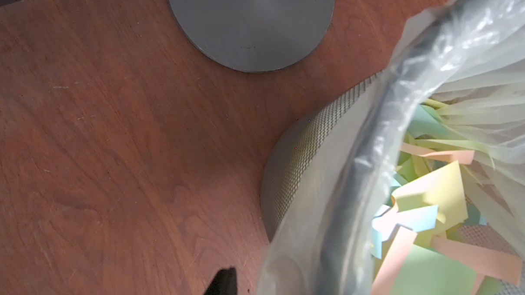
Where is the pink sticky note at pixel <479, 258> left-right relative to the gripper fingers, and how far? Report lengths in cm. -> right: 13.8 centimetres
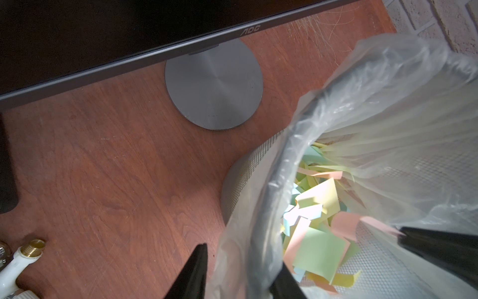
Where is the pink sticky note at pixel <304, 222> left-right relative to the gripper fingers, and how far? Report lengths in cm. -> right: 8.5 centimetres
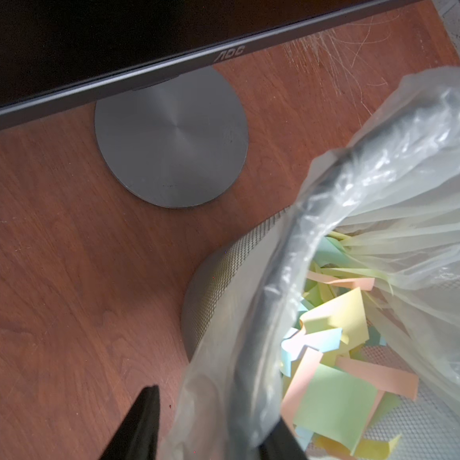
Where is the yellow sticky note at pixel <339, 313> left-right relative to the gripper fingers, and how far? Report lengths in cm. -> right: 10.4 centimetres
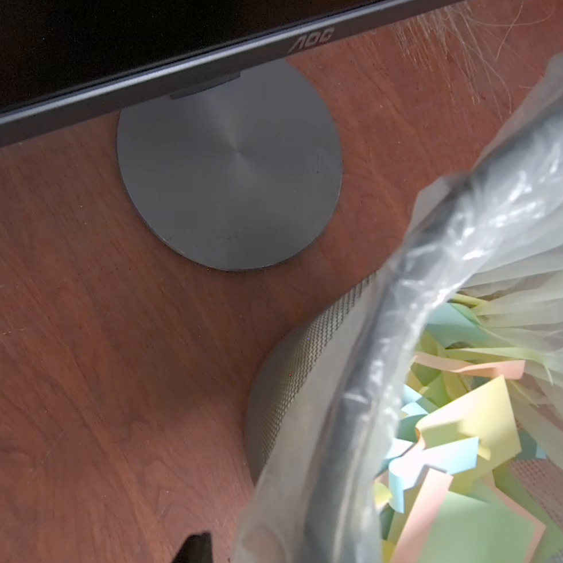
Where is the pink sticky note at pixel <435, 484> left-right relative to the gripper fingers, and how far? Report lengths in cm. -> right: 8.5 centimetres
